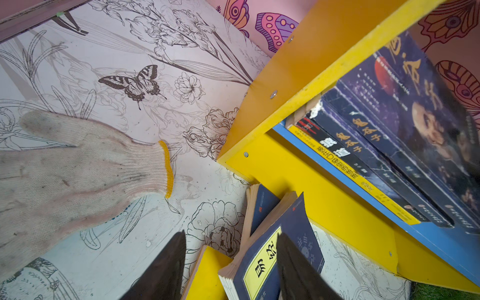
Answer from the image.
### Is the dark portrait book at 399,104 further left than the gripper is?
no

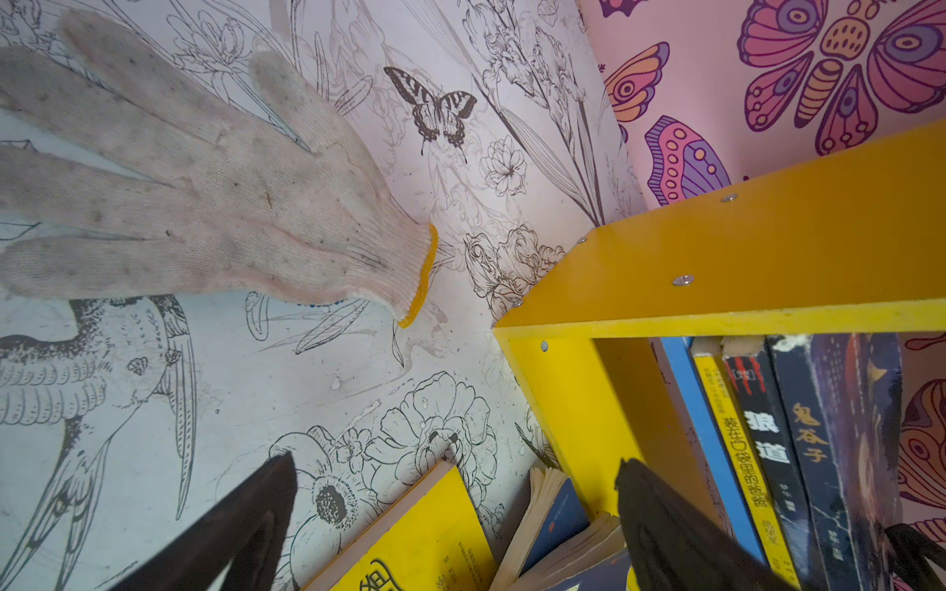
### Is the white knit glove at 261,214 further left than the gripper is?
yes

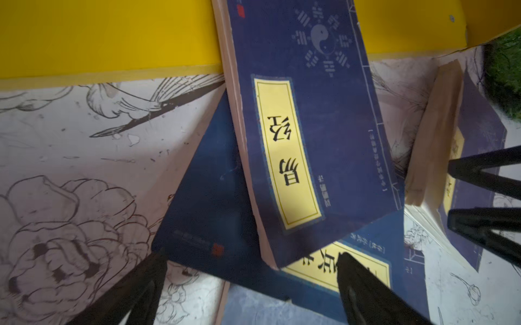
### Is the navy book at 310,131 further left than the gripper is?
no

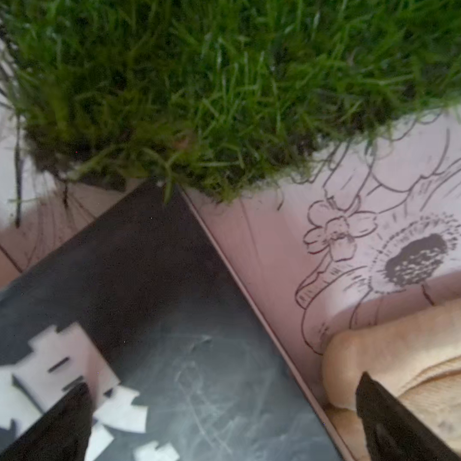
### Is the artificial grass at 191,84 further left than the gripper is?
yes

